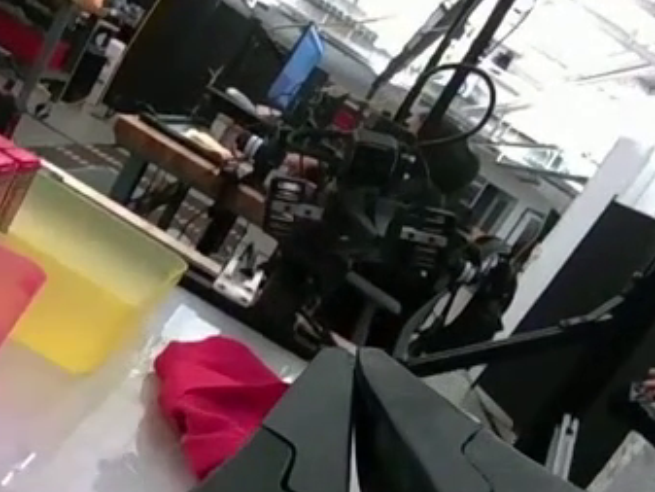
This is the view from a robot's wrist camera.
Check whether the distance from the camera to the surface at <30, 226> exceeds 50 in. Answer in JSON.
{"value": false}

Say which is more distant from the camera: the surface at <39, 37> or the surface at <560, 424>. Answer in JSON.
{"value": "surface at <39, 37>"}

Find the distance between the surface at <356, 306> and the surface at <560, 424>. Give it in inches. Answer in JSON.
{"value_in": 48.8}

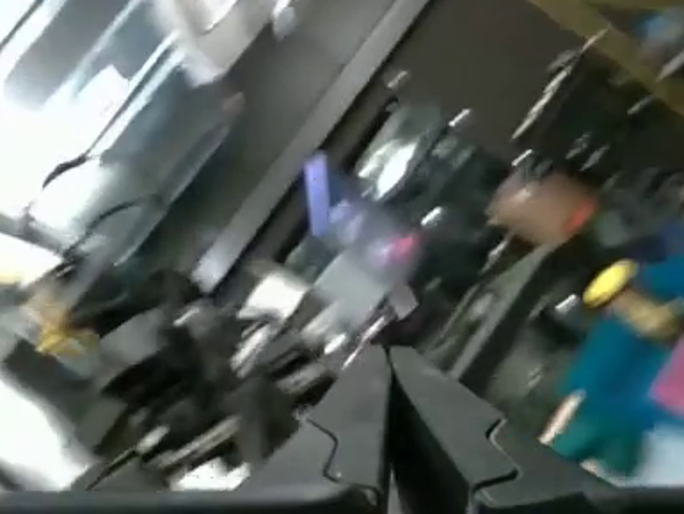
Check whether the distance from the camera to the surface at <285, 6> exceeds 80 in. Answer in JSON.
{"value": true}

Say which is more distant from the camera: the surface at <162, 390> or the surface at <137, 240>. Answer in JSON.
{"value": "surface at <137, 240>"}

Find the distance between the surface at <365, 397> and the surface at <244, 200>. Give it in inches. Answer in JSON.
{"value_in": 148.6}

